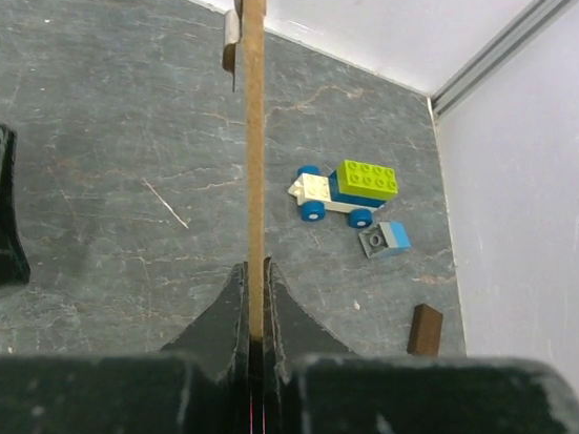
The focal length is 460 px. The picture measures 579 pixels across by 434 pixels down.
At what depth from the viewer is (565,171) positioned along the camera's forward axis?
53.1 cm

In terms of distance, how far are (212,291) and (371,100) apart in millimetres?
389

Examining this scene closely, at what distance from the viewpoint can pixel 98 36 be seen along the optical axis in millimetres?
509

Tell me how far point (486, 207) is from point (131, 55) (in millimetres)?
490

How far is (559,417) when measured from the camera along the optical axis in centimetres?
3.2

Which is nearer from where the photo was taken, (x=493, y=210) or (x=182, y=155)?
(x=182, y=155)

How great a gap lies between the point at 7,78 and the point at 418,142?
0.53m

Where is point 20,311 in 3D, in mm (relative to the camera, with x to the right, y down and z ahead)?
(-219, 77, 354)

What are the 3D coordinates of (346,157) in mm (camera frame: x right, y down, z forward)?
(72, -77, 594)

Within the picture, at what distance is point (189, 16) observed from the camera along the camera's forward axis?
23.09 inches

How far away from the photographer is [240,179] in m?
0.51

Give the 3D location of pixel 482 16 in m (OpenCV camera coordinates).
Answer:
(0.266, -0.277, 0.643)

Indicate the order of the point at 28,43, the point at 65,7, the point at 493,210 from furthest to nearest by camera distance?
the point at 493,210, the point at 65,7, the point at 28,43

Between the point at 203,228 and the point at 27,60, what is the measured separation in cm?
25.5

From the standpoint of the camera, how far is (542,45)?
24.19 inches

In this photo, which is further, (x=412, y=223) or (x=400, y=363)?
(x=412, y=223)

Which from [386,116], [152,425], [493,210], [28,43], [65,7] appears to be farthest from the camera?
[386,116]

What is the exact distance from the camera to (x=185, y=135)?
1.645 feet

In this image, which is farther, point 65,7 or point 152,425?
point 65,7

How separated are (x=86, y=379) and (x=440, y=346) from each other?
0.55 meters

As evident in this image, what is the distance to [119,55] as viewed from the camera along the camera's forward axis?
1.674 feet

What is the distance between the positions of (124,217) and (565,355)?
1.517 ft

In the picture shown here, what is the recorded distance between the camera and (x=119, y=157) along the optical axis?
0.45 metres
